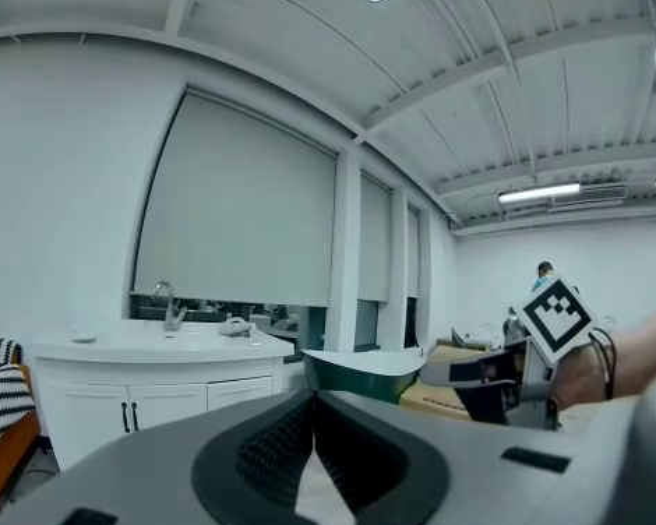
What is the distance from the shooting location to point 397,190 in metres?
2.938

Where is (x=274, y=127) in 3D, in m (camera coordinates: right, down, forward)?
(-0.483, -1.286, 1.812)

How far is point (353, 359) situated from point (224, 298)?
43.81 inches

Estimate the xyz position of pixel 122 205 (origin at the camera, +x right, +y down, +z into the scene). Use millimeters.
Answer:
(-1124, -352, 862)

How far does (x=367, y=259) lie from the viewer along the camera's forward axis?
2473 millimetres

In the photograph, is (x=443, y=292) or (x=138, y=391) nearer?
(x=138, y=391)

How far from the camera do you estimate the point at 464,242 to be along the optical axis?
423.6cm

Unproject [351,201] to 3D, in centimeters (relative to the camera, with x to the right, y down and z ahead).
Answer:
(23.5, -61.7, 212.5)

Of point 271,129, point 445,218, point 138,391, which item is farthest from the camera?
point 445,218

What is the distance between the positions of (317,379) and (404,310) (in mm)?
1707

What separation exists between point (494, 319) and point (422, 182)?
293.3cm

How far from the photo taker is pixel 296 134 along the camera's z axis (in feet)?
6.410

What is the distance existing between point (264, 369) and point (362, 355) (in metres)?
1.160

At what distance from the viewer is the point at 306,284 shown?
72.72 inches

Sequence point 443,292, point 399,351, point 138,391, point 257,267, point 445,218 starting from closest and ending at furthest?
point 138,391, point 257,267, point 399,351, point 443,292, point 445,218

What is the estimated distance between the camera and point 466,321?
149.42 inches

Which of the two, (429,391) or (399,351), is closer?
(429,391)

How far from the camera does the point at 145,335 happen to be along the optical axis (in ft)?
2.281

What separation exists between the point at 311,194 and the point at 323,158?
1.620 feet

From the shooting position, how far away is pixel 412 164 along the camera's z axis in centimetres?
284.6

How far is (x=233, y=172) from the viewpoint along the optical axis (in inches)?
59.77

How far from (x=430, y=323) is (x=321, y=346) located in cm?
188.1

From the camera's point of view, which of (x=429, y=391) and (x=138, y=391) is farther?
(x=429, y=391)
